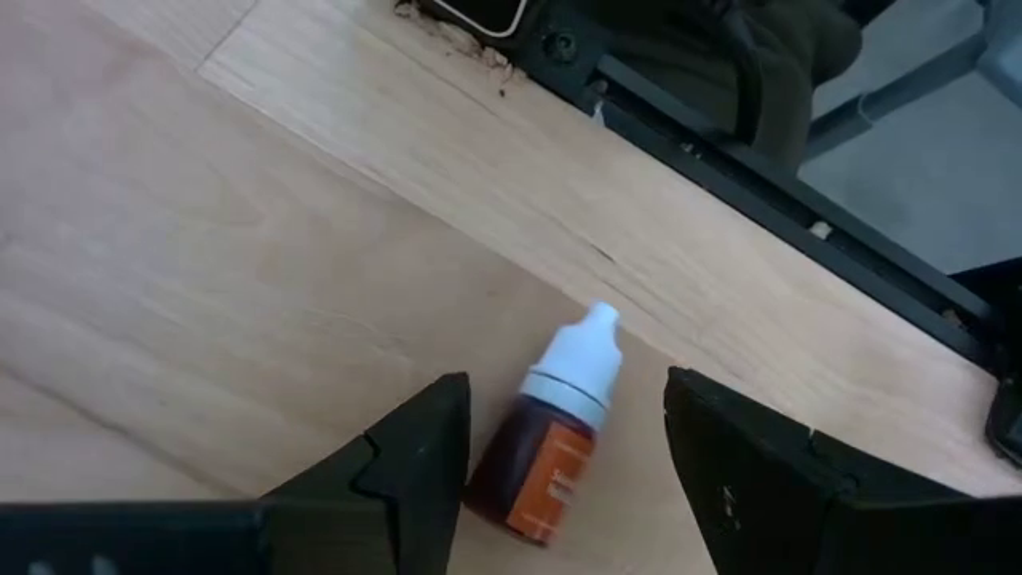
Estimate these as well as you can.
In the real world, how wide is the white cap (inches)? Return JSON. Answer: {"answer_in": 0.6}
